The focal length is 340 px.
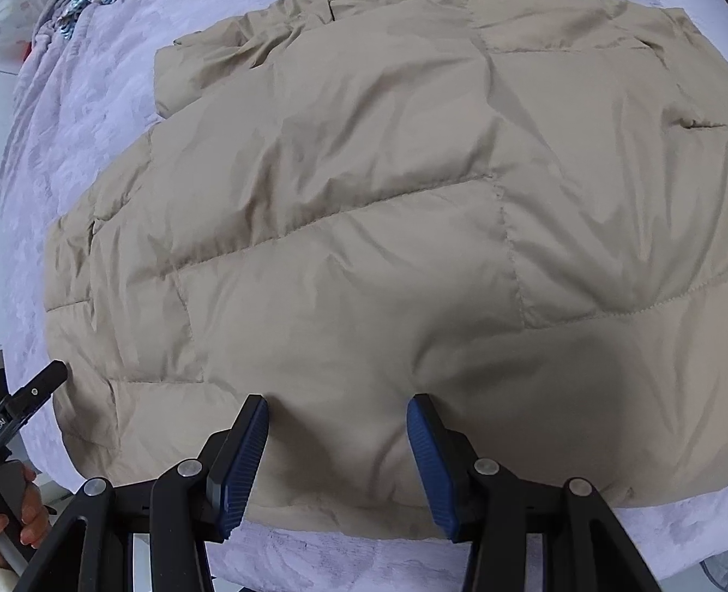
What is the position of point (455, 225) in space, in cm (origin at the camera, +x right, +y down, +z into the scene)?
(2.6, -2.0, 9.3)

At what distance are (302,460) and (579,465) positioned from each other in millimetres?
99

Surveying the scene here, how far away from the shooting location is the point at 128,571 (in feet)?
0.14

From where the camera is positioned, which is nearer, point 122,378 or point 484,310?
point 484,310

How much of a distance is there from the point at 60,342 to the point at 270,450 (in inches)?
8.31

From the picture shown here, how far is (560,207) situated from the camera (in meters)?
0.08

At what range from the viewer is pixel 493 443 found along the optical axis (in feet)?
0.31

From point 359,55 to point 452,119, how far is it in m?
0.04

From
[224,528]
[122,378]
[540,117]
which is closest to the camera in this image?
[224,528]

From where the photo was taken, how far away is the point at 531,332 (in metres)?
0.09

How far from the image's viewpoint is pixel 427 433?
0.281 feet

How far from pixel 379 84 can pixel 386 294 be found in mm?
68

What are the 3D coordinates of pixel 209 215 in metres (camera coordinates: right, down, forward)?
(-0.059, -0.032, 0.119)

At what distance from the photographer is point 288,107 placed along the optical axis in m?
0.11

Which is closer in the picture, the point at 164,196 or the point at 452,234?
the point at 452,234

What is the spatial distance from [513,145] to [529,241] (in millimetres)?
29

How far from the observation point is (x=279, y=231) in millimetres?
115

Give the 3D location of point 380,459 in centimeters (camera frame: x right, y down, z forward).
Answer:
(0.6, 5.5, 10.6)

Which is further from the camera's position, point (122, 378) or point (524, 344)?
point (122, 378)

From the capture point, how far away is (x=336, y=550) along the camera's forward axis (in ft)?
0.44

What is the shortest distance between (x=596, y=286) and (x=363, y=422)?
0.09m

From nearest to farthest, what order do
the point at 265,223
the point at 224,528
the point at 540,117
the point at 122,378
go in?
the point at 224,528
the point at 540,117
the point at 265,223
the point at 122,378

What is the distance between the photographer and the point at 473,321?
9.4 cm
